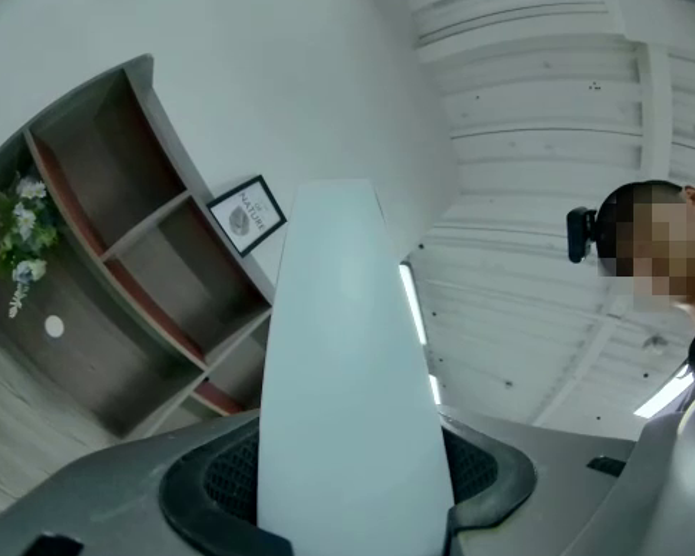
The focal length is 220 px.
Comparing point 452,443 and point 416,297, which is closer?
point 452,443

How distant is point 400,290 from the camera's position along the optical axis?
4.62 inches

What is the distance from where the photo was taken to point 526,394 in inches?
90.03

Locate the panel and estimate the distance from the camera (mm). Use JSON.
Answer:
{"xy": [343, 410], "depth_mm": 84}

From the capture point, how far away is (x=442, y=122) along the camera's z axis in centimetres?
123.3

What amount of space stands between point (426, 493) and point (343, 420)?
4.6cm

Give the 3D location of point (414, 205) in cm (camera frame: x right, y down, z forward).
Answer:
(35.8, -39.1, 111.9)

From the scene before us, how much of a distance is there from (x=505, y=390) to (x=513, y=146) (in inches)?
124.91

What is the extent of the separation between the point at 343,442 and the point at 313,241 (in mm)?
112

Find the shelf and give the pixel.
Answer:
(129,267)

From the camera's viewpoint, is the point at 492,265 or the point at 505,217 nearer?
the point at 505,217

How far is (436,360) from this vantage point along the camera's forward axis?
3321mm

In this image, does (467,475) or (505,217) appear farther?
(505,217)

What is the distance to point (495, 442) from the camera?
0.056 m

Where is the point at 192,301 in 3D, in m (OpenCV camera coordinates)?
(-0.393, 0.053, 0.479)

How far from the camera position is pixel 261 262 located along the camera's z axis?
1.969 feet

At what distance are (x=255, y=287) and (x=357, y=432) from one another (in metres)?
0.465

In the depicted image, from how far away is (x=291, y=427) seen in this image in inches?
3.10

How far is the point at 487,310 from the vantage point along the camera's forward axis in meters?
2.061
